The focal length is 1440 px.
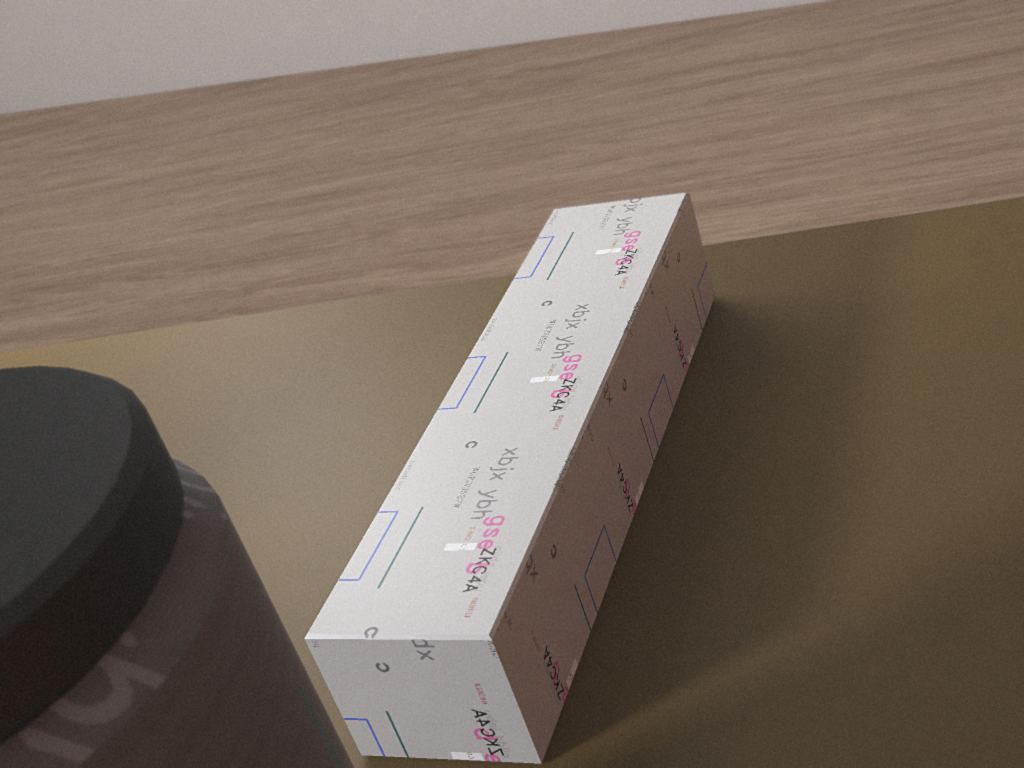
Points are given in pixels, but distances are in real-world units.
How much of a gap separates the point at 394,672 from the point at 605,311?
132mm

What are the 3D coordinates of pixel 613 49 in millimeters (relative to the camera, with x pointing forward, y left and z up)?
(2674, -188, 620)

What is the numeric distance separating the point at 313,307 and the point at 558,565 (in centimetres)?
24.7

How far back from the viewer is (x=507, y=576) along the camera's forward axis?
1.048 ft

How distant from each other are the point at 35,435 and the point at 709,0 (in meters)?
2.588

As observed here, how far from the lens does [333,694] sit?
33.2 centimetres

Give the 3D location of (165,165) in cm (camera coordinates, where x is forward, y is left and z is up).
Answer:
(287.2, 69.0, 43.5)

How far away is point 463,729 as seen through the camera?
325mm

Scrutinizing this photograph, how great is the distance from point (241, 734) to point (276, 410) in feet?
1.026

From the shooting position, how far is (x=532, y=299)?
425mm

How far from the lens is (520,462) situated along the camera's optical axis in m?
0.355

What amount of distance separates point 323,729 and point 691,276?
26.2 cm

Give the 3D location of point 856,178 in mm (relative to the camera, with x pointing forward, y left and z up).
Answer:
(1959, -468, 279)

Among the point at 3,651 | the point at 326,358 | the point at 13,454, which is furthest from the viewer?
the point at 326,358

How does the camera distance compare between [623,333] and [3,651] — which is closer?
[3,651]

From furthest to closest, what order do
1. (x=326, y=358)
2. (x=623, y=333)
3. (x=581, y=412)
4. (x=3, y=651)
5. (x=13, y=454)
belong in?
(x=326, y=358) → (x=623, y=333) → (x=581, y=412) → (x=13, y=454) → (x=3, y=651)

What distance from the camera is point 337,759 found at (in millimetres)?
222

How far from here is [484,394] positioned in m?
0.388

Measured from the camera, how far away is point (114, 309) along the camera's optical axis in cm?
233.3

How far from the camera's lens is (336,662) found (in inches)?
12.78

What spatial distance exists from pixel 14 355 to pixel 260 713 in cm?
44.8

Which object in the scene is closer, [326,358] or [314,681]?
[314,681]
